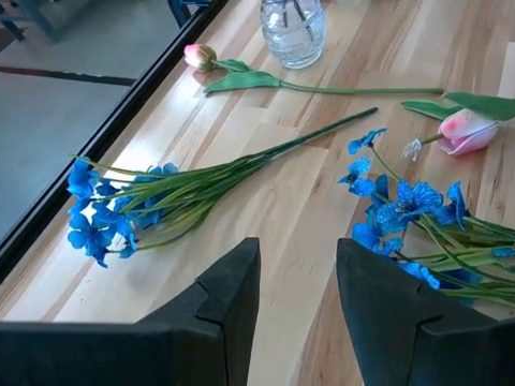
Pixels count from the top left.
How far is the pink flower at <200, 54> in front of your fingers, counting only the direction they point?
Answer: Estimated 39.1 centimeters.
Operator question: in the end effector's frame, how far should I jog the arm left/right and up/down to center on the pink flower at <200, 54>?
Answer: Move the gripper 10.4 centimeters to the left and 7.6 centimeters up.
